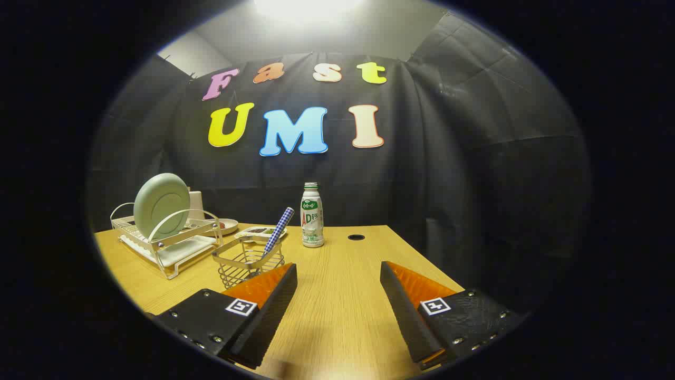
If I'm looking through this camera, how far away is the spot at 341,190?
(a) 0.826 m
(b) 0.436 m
a
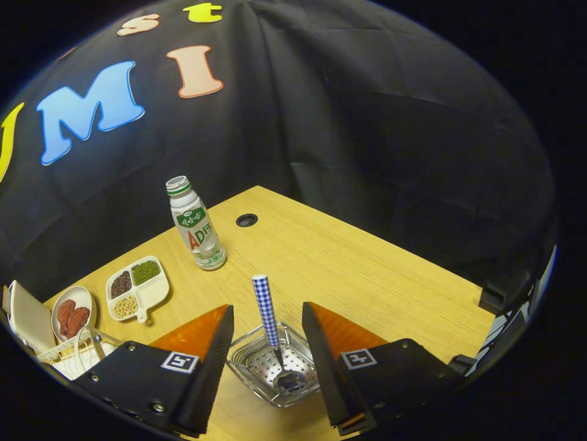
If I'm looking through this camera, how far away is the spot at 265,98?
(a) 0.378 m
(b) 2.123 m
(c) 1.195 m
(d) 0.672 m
d
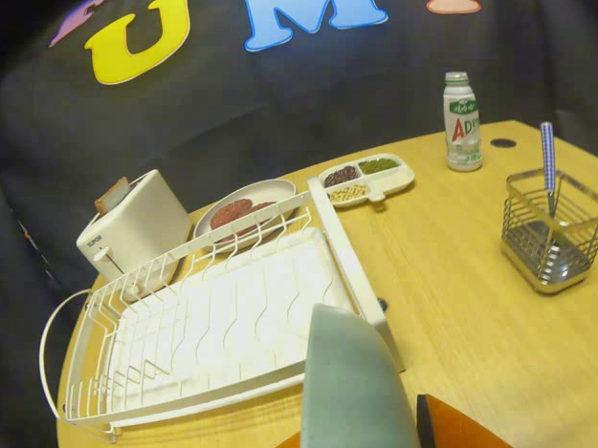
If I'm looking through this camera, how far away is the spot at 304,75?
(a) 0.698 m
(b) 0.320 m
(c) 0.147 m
a
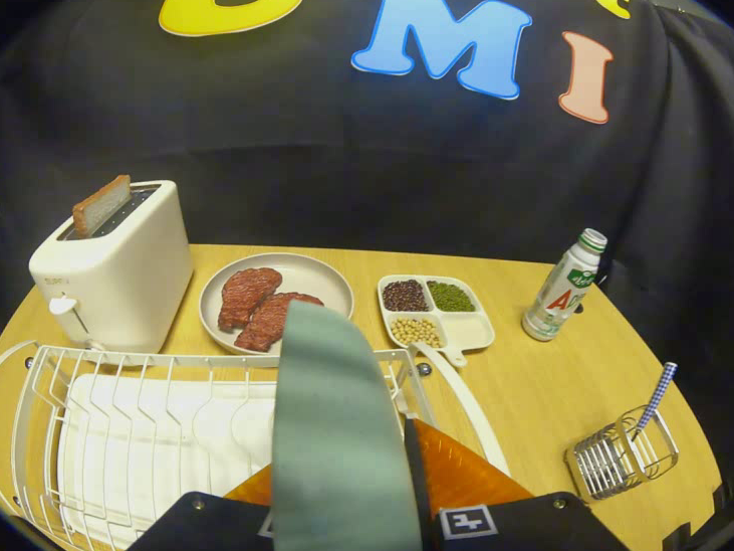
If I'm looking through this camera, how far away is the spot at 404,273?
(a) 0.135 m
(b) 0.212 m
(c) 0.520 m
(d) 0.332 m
c
